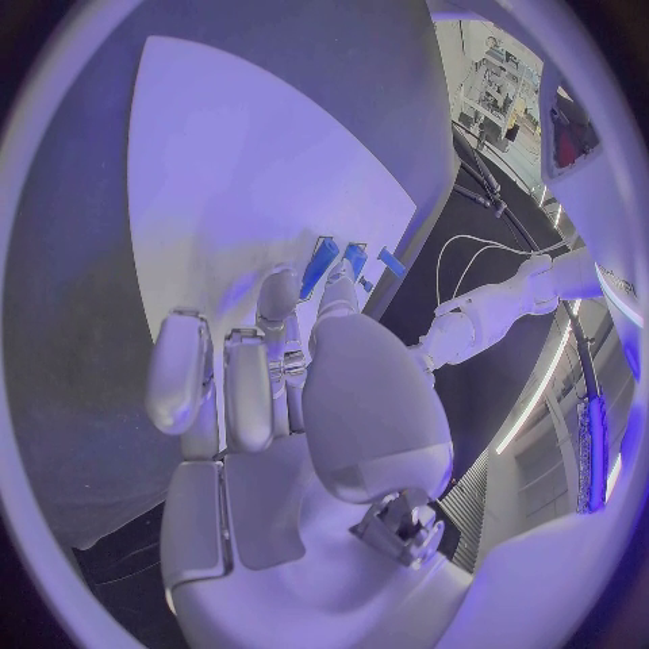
depth to point (x=454, y=230): 55.4 centimetres
greater camera distance (point (x=185, y=285), point (x=477, y=294)): Point (x=477, y=294)
point (x=411, y=226) compared to point (x=426, y=137), nearer: Point (x=426, y=137)
point (x=276, y=148) or point (x=473, y=413) in front: Point (x=276, y=148)
measured distance point (x=185, y=285) to point (x=454, y=230): 80.9 centimetres
